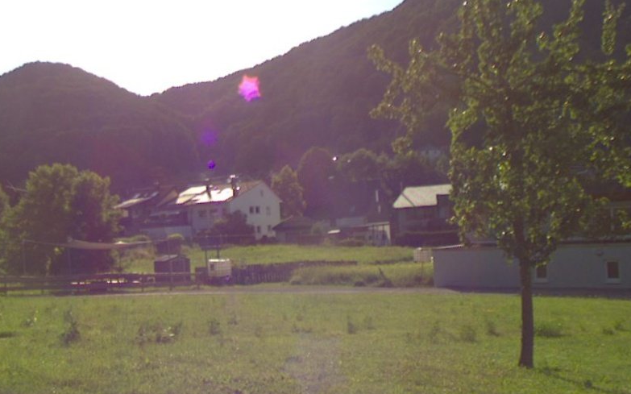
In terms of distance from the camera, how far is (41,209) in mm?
59328

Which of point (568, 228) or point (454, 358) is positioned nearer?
point (568, 228)

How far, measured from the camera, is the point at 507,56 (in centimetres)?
1199

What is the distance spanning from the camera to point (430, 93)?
1187cm

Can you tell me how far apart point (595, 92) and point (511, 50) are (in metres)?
1.25

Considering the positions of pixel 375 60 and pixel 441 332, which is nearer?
pixel 375 60

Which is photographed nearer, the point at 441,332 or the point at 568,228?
the point at 568,228

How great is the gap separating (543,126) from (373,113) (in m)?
2.30

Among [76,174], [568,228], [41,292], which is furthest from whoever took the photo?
[76,174]

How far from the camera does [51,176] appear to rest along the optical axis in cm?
6148

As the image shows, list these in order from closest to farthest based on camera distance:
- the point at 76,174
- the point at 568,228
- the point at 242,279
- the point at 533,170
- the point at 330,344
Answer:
the point at 568,228
the point at 533,170
the point at 330,344
the point at 242,279
the point at 76,174

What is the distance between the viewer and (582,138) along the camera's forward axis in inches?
427

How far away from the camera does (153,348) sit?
44.0ft

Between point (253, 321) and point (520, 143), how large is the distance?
34.9 ft

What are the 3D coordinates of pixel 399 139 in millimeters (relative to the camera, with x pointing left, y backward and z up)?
(-1178, -11949, 793)

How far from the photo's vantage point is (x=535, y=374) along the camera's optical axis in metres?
11.5

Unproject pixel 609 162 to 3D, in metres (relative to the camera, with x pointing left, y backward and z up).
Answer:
(-4.16, -12.18, 0.47)

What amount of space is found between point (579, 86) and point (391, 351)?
16.9ft

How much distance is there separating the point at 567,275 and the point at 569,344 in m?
22.3

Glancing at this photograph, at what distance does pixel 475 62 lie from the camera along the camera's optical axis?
12.4m

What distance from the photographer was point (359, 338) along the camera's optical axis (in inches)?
685

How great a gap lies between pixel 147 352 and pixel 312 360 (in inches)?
108

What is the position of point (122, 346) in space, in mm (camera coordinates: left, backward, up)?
(3353, -13526, -2524)
